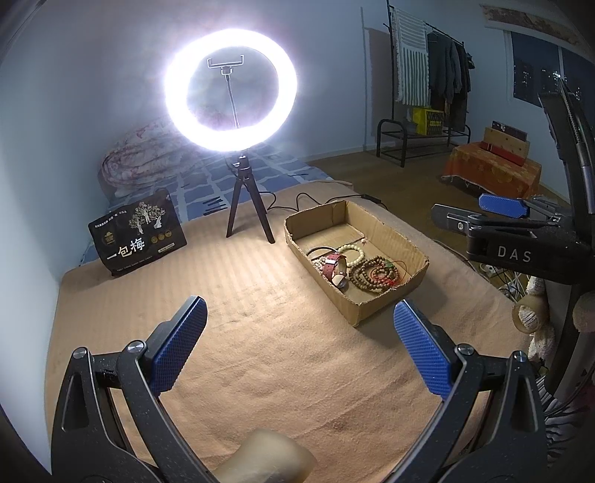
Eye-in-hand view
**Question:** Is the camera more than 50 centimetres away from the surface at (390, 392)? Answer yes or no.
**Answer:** no

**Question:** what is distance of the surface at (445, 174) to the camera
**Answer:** about 144.4 centimetres

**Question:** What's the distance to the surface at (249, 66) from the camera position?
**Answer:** about 35.2 centimetres

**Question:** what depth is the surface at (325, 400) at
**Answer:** about 23.7 centimetres

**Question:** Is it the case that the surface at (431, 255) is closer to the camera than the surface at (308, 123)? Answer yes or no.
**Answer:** yes

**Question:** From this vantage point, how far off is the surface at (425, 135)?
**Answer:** about 178.9 centimetres

